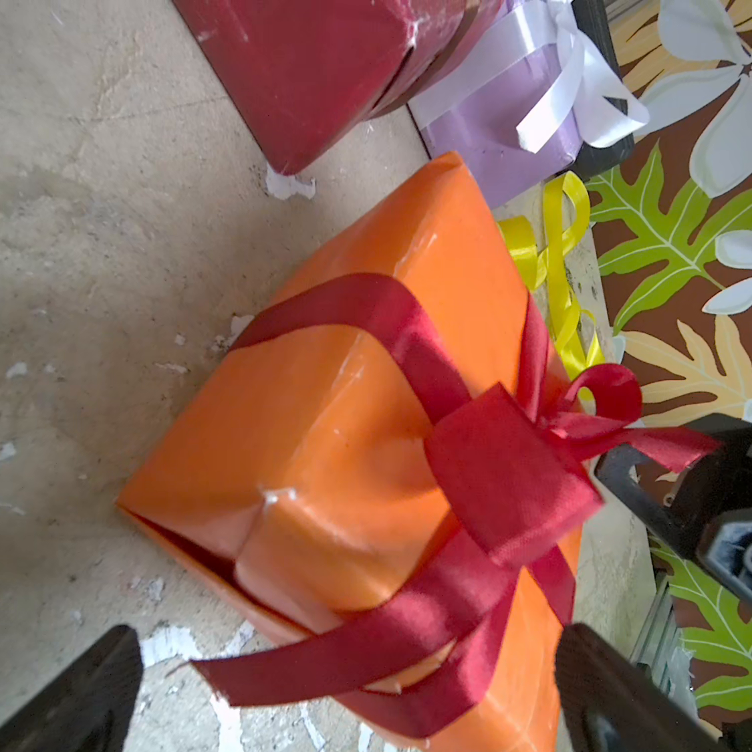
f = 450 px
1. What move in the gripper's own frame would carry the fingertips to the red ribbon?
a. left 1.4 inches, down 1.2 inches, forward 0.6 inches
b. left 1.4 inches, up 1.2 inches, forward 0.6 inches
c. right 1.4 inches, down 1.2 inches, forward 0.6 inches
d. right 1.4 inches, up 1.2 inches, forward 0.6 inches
d
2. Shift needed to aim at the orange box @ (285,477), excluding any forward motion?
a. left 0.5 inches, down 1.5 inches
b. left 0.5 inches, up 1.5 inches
b
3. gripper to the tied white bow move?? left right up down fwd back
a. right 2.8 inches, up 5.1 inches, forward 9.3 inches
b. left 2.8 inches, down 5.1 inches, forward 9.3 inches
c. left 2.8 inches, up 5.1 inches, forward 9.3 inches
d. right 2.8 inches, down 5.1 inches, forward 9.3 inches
a
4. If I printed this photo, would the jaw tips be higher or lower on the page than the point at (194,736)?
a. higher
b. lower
a
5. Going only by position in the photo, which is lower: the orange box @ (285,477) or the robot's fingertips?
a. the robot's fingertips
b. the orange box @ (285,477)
a
